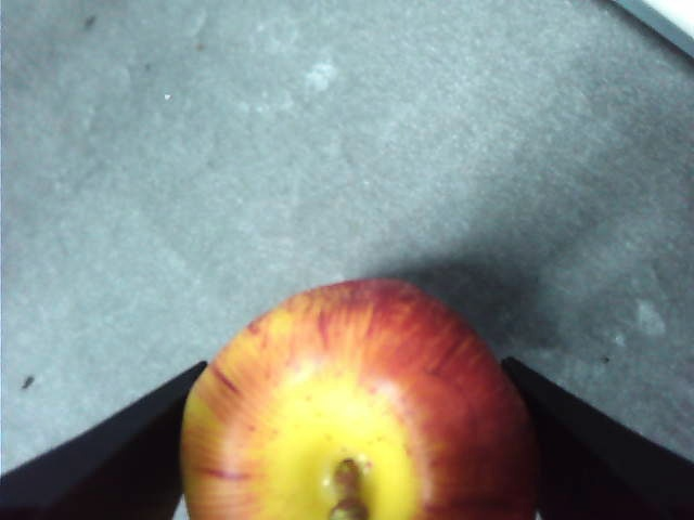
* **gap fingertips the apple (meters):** 0.04
